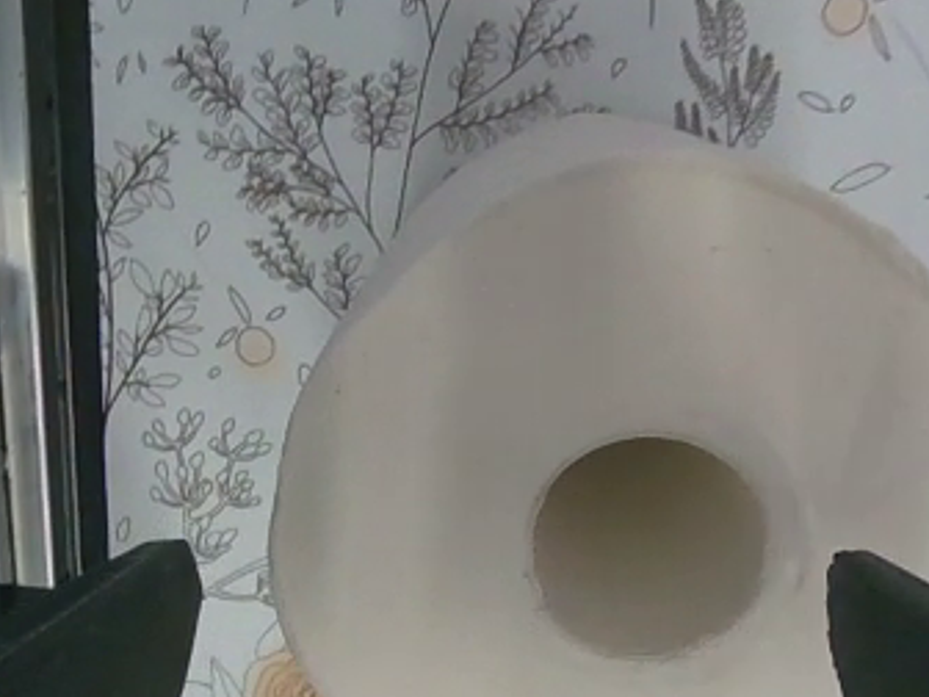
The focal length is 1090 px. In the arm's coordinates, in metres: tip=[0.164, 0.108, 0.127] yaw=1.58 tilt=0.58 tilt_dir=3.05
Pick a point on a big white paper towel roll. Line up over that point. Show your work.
Big white paper towel roll: at (634, 380)
Where the gripper would land: (504, 550)
Error right in the picture ≈ 0.017 m
Error up in the picture ≈ 0.026 m
Picture right, in the arm's axes = (cos(yaw), sin(yaw)) = (cos(1.58), sin(1.58)) = (-0.009, 1.000)
Picture up, in the arm's axes = (-sin(yaw), cos(yaw)) = (-1.000, -0.009)
Move = error right × picture right + error up × picture up = 0.017 × (-0.009, 1.000) + 0.026 × (-1.000, -0.009) = (-0.026, 0.017) m
New position = tip + move = (0.164, 0.108) + (-0.026, 0.017) = (0.138, 0.125) m
Distance to move = √((-0.026)² + 0.017²) = 0.031 m
Lined up before moving (within 0.02 m)? 0.031 ≥ 0.02, so no
